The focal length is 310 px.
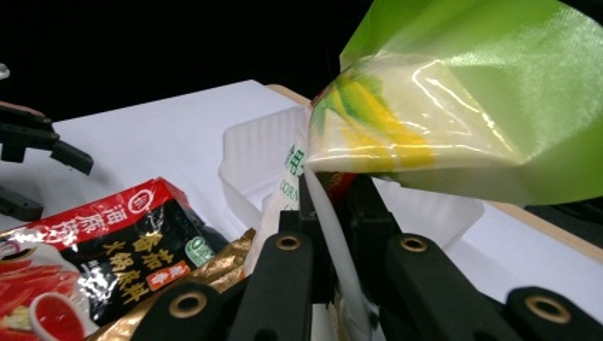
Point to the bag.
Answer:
(454, 107)

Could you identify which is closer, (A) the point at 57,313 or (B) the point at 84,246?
(A) the point at 57,313

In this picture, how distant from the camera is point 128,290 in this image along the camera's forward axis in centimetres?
24.4

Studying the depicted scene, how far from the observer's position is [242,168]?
35.8 centimetres

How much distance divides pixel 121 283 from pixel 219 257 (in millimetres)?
80

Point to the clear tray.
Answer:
(248, 155)

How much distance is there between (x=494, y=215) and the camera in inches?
15.23

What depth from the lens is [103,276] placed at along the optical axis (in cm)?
25.0

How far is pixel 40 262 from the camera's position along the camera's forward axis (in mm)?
252

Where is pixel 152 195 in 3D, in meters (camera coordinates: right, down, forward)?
(-0.153, 0.026, 0.319)

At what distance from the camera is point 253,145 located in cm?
35.6

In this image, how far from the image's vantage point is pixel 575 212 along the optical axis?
146.9cm

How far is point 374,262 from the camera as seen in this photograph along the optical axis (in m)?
0.07

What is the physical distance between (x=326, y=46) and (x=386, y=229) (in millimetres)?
1485

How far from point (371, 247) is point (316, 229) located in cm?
1.4

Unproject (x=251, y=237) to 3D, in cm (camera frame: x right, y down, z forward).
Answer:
(-4.5, 6.0, 27.6)

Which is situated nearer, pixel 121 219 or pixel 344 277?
pixel 344 277

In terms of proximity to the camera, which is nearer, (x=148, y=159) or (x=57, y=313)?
(x=57, y=313)

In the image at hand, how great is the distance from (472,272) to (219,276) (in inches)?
9.86
